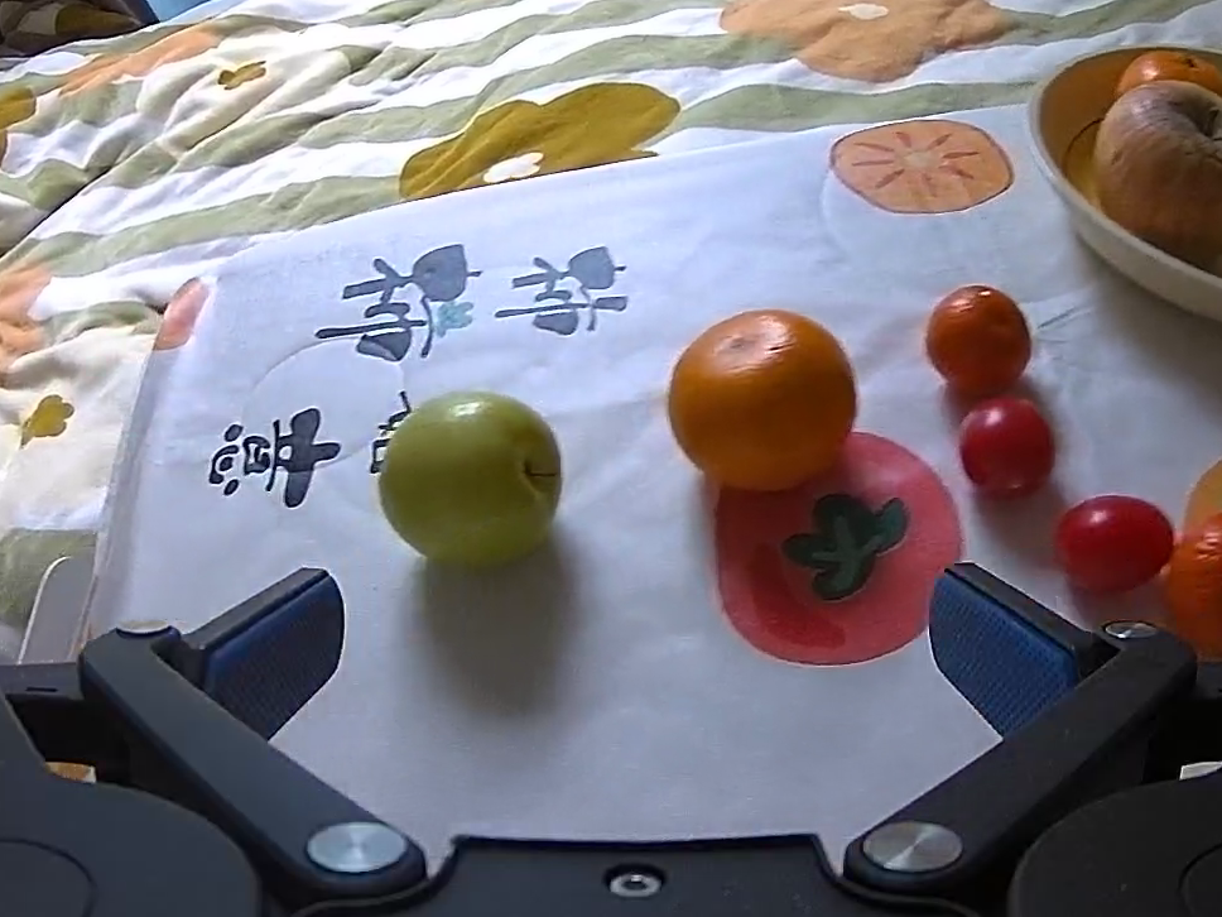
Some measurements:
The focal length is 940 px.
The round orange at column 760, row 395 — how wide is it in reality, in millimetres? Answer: 57
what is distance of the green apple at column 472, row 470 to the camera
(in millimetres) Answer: 264
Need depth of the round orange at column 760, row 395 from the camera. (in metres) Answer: 0.272
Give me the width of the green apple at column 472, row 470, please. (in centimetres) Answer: 5.4
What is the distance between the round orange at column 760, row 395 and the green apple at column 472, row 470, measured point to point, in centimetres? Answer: 8.5
